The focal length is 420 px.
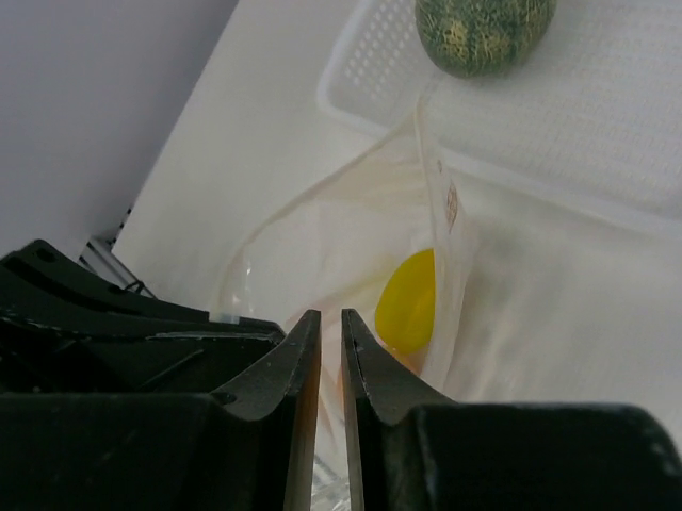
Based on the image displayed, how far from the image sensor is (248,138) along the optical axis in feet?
1.976

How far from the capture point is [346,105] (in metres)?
0.415

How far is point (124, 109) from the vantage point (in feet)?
2.325

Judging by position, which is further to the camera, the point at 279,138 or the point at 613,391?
the point at 279,138

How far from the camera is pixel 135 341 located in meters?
0.175

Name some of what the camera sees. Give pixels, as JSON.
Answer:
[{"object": "yellow fruit", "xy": [410, 300]}]

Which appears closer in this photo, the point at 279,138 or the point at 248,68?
the point at 279,138

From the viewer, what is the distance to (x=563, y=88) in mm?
388

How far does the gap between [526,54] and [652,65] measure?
4.02 inches

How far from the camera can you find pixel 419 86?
1.525 feet

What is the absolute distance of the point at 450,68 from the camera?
15.12 inches

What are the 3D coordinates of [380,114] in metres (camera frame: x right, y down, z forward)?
(0.045, -0.161, 0.463)

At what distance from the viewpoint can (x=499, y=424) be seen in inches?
1.29

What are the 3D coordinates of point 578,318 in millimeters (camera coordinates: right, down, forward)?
(195, 49, 341)

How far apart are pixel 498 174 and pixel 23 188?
0.714 m

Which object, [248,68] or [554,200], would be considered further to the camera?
[248,68]

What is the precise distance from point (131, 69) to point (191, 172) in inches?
8.59

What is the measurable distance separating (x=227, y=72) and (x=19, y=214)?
0.406 m
